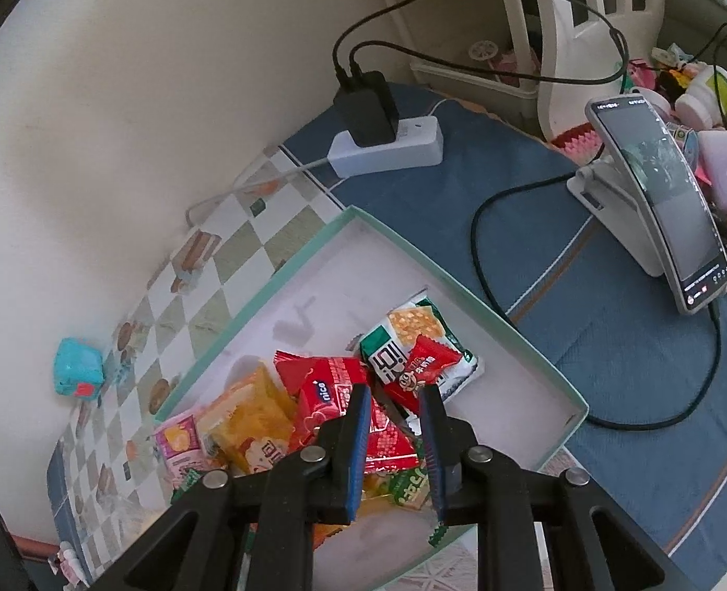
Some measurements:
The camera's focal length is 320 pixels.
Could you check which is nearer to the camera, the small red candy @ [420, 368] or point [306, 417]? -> Point [306, 417].
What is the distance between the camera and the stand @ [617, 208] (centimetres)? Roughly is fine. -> About 19 centimetres.
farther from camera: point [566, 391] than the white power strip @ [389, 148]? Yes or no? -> No.
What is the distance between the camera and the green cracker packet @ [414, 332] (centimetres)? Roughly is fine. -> About 19 centimetres.
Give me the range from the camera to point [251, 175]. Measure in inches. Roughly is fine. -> About 16 inches.
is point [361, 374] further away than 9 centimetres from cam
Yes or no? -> Yes.
